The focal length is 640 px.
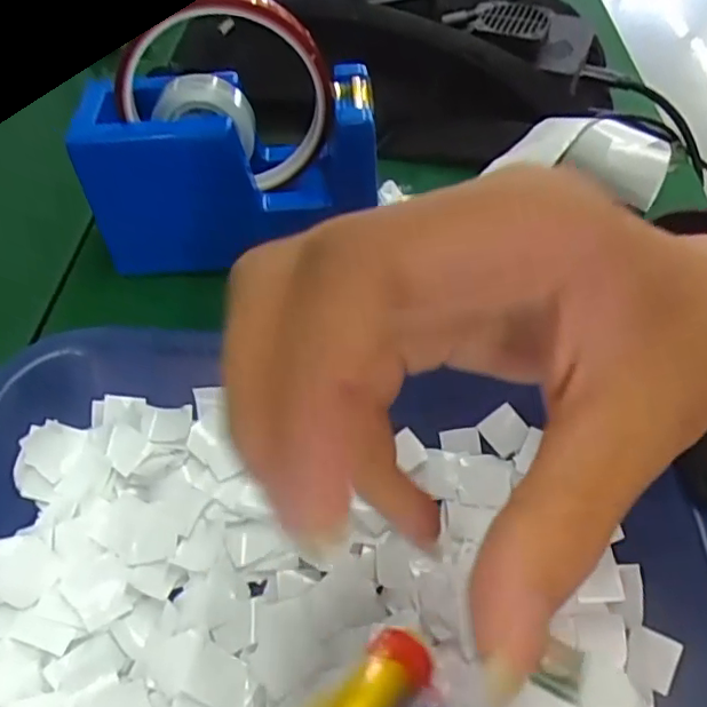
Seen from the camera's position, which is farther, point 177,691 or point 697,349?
point 177,691

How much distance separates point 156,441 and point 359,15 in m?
0.273

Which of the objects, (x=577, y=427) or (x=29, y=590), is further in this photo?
(x=29, y=590)

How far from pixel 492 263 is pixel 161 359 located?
15.4cm

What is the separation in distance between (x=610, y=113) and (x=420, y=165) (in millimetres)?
124

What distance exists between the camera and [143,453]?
0.232m

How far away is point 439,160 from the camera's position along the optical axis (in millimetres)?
378

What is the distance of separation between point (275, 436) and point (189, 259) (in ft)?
0.702

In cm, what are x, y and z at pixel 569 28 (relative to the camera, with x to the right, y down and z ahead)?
(13.3, -20.1, 39.2)

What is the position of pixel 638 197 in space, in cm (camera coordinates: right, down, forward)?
(15.9, -8.7, 35.4)

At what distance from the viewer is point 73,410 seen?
9.59 inches

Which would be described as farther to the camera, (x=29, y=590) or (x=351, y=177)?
(x=351, y=177)

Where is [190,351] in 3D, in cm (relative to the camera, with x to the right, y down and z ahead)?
(-6.3, -0.1, 24.5)

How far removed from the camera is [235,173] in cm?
27.7

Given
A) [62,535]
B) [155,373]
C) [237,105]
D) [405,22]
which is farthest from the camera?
[405,22]

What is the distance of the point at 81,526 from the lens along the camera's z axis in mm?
214

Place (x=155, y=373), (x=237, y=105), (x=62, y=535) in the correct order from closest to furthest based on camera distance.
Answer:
(x=62, y=535), (x=155, y=373), (x=237, y=105)

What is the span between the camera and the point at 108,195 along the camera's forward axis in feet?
0.927

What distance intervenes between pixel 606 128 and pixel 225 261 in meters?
0.218

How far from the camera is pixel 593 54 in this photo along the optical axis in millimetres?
432

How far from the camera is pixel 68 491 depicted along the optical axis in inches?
8.93

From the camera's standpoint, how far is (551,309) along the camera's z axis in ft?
0.430

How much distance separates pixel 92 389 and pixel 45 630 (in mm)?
87
